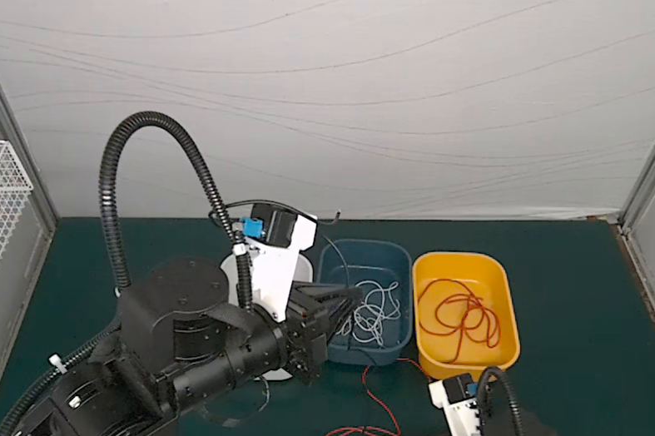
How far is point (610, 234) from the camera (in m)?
1.240
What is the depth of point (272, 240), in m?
0.476
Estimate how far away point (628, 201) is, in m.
1.243
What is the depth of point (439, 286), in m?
1.124
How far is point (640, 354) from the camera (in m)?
1.069
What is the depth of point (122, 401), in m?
0.427
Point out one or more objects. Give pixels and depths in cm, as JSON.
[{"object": "red cable in yellow bin", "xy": [446, 305], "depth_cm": 109.8}]
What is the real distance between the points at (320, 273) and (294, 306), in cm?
56.5
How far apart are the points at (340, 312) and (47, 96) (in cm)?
76.5
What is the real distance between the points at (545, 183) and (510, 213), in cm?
10.1
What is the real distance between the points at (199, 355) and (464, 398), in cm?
39.2
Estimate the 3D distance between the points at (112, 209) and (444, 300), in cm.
80.7
